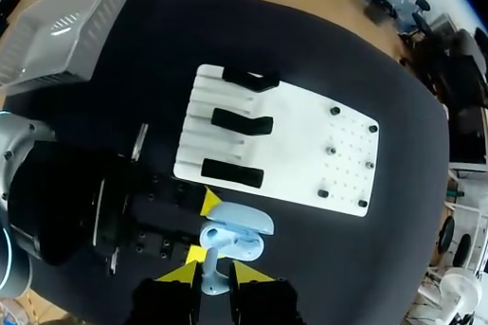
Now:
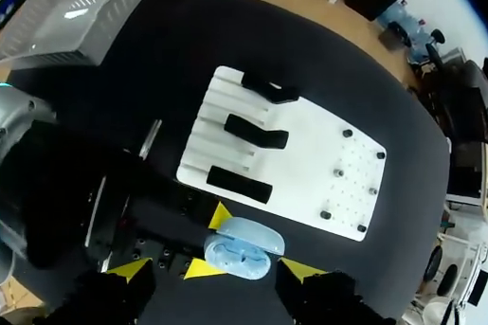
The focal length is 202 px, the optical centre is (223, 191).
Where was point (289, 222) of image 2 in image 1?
[287, 203]
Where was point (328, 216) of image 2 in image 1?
[325, 194]
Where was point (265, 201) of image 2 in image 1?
[259, 186]
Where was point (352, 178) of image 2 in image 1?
[345, 154]
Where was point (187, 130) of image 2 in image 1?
[178, 128]
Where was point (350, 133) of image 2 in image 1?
[337, 110]
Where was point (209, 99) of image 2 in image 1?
[196, 96]
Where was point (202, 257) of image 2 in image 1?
[198, 243]
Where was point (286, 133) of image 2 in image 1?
[270, 118]
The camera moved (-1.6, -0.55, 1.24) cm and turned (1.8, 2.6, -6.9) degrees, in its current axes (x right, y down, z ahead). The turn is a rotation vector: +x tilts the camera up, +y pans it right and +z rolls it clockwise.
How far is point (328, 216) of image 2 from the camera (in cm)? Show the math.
In image 1: (325, 194)
Lens distortion: too large to triangulate
Depth by eye ≈ 24.1 cm
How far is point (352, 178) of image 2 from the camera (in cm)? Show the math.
In image 1: (345, 154)
Lens distortion: too large to triangulate
Depth by eye ≈ 24.9 cm
